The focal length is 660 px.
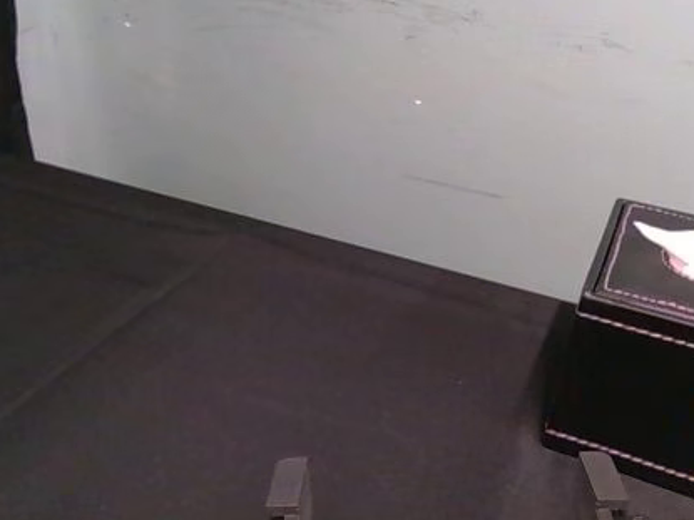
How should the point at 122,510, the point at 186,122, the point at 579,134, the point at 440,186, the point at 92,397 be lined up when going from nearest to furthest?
the point at 122,510
the point at 92,397
the point at 579,134
the point at 440,186
the point at 186,122

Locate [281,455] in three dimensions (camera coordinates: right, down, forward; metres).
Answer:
(-0.032, 0.097, 0.328)

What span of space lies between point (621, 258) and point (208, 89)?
2.131 ft

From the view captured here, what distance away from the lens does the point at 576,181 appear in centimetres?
68.2

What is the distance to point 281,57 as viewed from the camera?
779 mm

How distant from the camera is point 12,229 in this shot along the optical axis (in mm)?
518

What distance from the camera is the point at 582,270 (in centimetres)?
72.2

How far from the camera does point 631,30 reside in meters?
0.596

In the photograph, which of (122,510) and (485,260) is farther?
(485,260)

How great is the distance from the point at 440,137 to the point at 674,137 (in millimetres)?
243

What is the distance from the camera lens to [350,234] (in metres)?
0.847

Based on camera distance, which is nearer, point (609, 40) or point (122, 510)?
point (122, 510)

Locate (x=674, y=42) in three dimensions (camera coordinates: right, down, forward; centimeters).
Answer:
(30.2, -20.1, 58.2)

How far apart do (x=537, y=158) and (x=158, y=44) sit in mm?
497

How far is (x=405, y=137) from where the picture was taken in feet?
2.462

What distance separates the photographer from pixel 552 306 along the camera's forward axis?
0.454 meters

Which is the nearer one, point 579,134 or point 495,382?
point 495,382

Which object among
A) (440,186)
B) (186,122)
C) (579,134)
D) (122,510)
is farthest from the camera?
(186,122)

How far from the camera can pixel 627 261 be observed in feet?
1.032

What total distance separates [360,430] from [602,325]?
5.34 inches

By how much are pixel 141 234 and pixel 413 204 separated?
0.360m

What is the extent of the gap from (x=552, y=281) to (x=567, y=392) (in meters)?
0.451

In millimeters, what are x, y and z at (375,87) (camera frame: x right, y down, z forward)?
(33, -194, 742)
